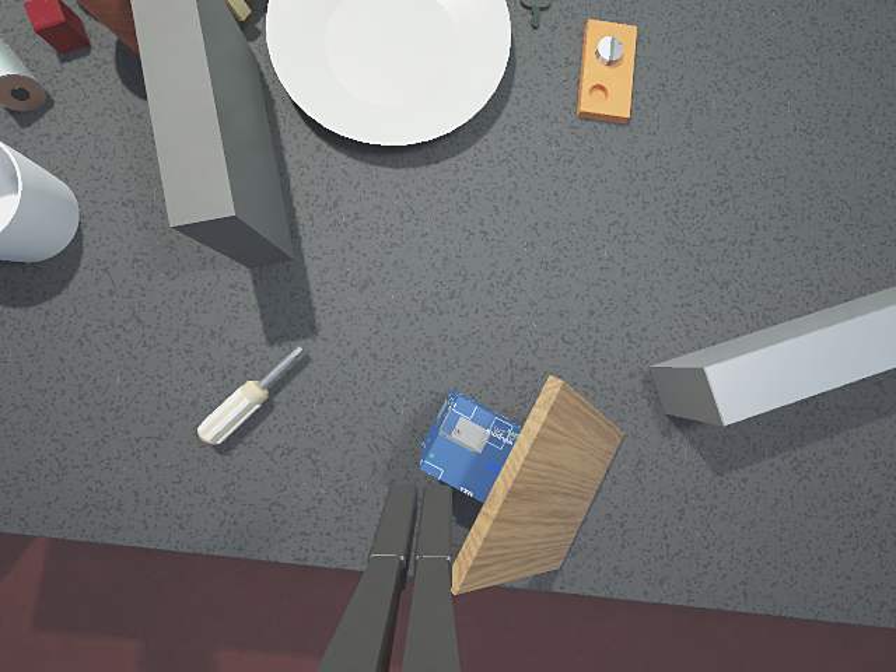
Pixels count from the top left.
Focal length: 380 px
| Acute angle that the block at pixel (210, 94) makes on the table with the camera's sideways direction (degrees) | 78 |
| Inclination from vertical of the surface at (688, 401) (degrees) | 0 |
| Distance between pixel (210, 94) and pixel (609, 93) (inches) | 12.5 |
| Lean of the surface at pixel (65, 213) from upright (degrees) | 9 |
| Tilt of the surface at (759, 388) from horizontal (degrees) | 0 |
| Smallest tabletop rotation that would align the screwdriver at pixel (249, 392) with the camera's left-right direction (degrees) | 44 |
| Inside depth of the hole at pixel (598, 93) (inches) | 0.2 |
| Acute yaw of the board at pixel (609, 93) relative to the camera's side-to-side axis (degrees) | 84 |
